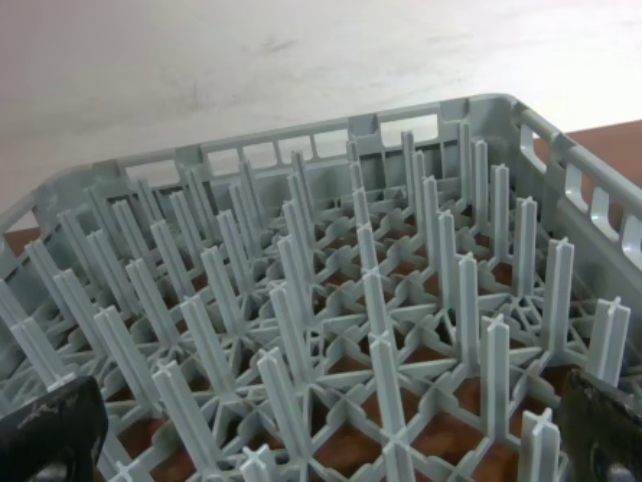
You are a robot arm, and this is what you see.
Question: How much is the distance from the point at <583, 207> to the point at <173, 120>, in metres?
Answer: My estimate is 0.469 metres.

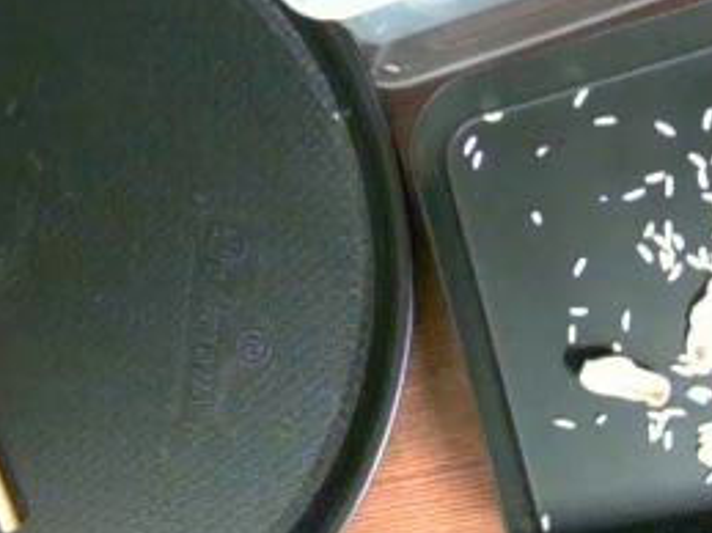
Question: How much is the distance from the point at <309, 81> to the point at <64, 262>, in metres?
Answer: My estimate is 0.125 metres.

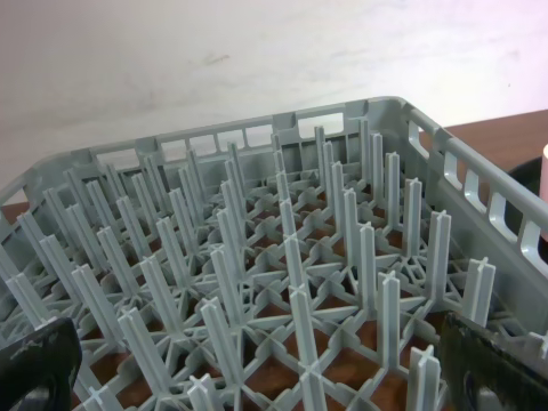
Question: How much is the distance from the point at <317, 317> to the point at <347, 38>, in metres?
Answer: My estimate is 0.420 metres.

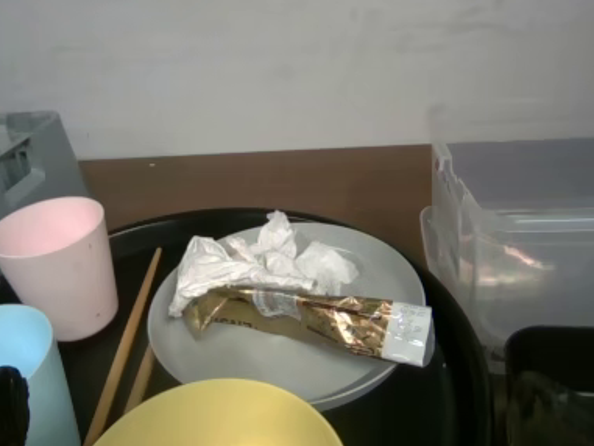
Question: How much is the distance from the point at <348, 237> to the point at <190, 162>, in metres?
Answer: My estimate is 0.282 metres.

